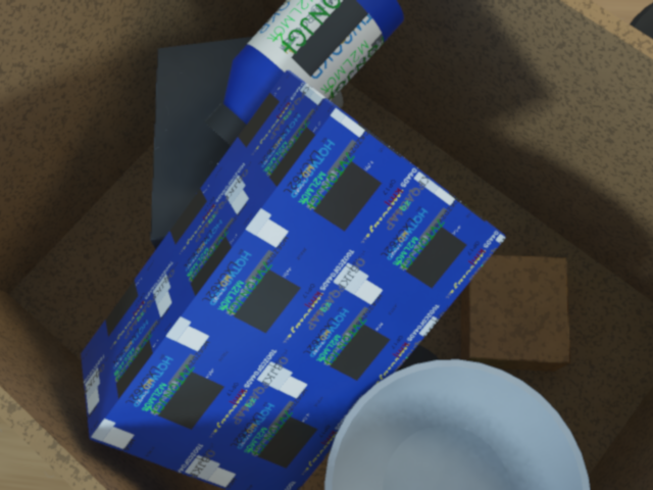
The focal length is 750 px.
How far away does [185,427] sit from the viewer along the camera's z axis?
1.039 feet

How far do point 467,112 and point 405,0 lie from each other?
90 mm

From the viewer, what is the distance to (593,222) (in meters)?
0.485

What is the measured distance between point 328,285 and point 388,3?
14.7 cm

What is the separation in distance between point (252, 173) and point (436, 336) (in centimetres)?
25.3

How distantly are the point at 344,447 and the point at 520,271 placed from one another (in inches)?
8.01

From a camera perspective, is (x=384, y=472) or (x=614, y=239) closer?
(x=384, y=472)

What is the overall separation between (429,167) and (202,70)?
0.196 m

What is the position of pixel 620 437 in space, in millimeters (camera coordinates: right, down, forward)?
(188, 123, 482)

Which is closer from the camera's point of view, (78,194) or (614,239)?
(614,239)

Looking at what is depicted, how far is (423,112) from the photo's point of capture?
0.527 metres

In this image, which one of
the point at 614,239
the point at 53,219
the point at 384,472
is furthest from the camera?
the point at 53,219

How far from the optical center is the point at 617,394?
1.643 ft

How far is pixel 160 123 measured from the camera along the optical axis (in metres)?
0.412

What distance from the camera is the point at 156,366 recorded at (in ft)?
0.981

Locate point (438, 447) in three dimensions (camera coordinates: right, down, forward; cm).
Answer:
(5.3, 9.6, 35.9)

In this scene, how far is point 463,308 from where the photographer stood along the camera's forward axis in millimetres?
508

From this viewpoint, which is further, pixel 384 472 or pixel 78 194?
pixel 78 194

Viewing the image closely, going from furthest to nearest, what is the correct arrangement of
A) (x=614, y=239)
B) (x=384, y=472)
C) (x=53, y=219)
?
(x=53, y=219)
(x=614, y=239)
(x=384, y=472)

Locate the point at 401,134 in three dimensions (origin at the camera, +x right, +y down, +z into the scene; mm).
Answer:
(56, -83, 561)

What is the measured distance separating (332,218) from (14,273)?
320 millimetres

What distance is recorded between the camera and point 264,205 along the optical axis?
0.285 metres

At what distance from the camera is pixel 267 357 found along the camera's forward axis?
1.035ft
